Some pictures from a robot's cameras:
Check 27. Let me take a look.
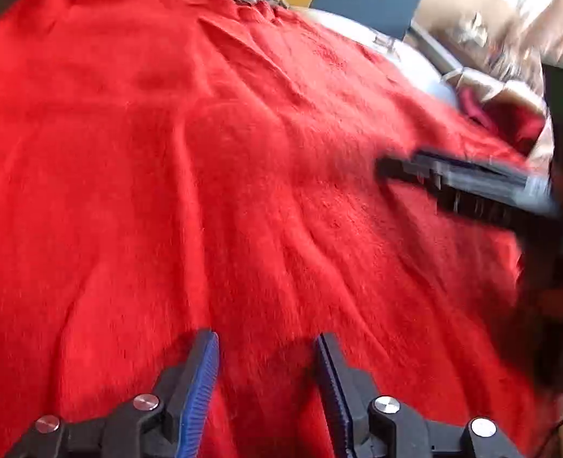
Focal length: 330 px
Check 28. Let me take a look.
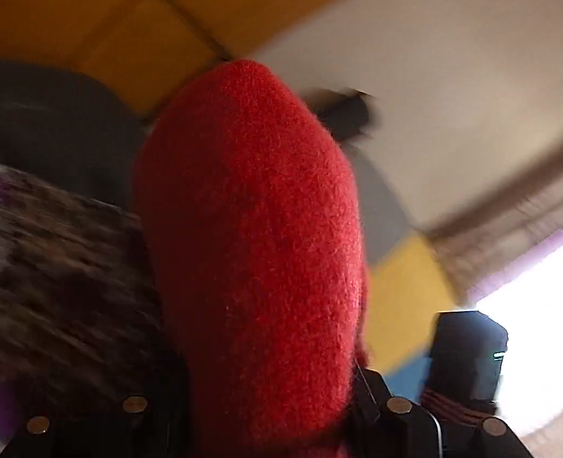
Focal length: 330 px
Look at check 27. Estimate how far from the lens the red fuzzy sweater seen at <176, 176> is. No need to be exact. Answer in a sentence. The depth is 5 in.
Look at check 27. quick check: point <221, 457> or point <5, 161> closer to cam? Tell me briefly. Point <221, 457>, I think.
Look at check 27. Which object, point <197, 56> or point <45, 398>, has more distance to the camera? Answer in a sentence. Point <197, 56> sits farther back.
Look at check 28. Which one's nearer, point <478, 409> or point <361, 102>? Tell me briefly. Looks like point <478, 409>.
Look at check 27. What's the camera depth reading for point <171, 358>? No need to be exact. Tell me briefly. Close to 4 in.
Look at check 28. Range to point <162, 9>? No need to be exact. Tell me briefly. Roughly 22 in.
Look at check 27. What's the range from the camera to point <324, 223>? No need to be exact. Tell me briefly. 6 in from the camera.
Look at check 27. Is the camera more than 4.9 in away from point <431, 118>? Yes
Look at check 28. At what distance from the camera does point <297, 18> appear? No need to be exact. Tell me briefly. 38 in from the camera.
